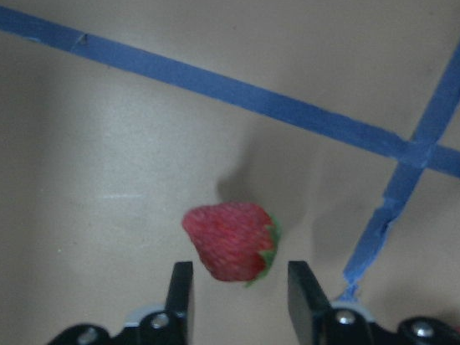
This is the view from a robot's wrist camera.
The estimated width of the strawberry is 0.033 metres.
